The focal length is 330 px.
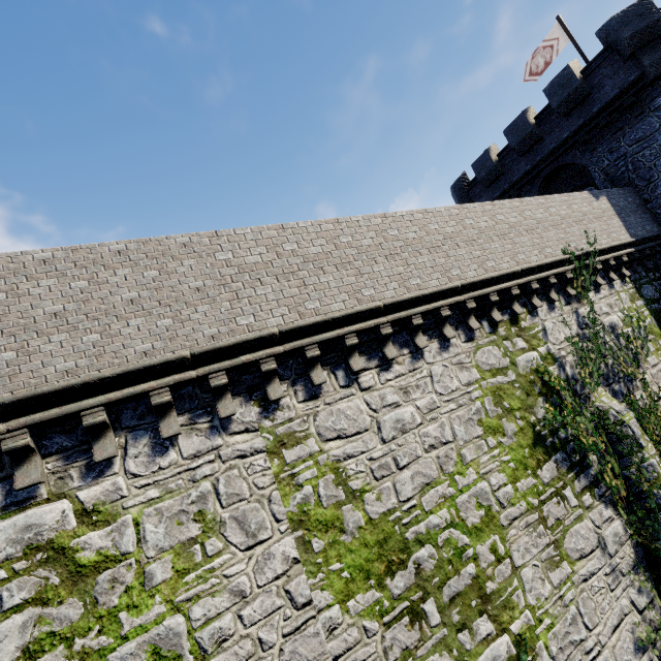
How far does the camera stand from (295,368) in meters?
7.25

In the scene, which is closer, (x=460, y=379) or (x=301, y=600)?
(x=301, y=600)

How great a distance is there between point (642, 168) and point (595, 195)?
3.87 metres

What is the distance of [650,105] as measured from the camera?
1438 centimetres

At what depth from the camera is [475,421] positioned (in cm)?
848

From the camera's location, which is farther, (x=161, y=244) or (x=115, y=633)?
(x=161, y=244)

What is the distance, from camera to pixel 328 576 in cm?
616

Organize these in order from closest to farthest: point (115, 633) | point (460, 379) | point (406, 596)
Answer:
1. point (115, 633)
2. point (406, 596)
3. point (460, 379)

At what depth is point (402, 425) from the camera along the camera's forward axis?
25.3ft

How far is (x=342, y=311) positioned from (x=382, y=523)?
4549mm

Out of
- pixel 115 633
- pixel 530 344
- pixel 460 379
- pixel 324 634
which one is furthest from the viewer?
pixel 530 344

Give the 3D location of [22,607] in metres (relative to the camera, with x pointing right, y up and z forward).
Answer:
(-4.36, -3.92, 4.68)

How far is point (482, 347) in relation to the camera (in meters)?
9.41

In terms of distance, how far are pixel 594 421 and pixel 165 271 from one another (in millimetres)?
12358

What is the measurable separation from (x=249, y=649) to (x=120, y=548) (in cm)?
267

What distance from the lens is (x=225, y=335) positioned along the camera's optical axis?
6441 millimetres

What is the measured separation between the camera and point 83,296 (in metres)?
5.78

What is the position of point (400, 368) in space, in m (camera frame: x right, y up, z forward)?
(1.73, -0.94, 8.21)

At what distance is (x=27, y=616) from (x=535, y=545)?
9.82 m

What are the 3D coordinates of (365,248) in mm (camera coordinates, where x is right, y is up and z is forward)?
(881, 2090, 8414)

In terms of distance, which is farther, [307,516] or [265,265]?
[265,265]

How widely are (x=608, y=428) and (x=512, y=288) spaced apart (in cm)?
497

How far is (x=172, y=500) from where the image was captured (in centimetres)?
570
